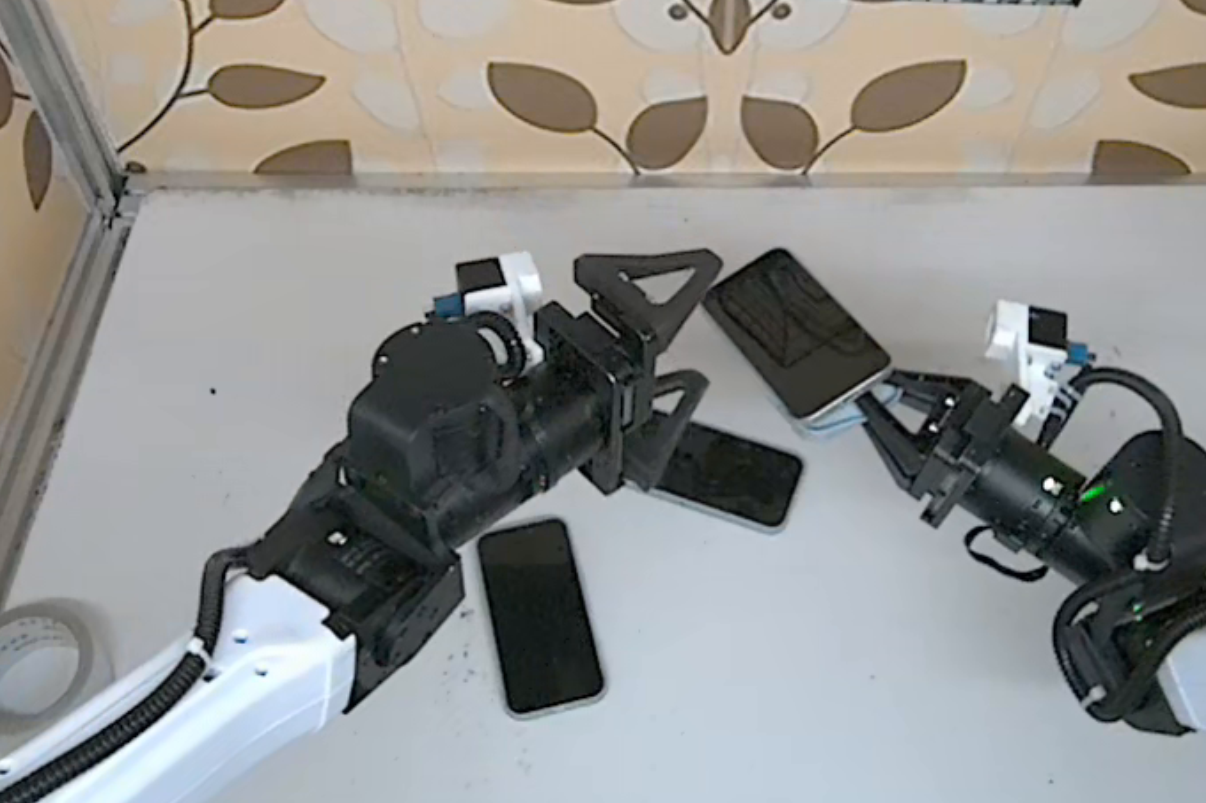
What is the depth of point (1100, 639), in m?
0.718
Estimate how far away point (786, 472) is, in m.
1.031
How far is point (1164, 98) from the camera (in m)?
1.181
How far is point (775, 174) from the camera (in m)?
1.265
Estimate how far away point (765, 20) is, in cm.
112.2
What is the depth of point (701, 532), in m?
0.997
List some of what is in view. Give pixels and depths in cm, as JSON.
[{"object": "left black smartphone", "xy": [545, 631], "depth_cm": 93.1}]
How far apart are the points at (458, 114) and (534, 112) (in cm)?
7.1
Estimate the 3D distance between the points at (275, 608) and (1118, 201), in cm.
92.1
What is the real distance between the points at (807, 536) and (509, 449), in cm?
42.0
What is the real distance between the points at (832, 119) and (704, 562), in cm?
45.0
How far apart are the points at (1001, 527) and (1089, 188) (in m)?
0.571
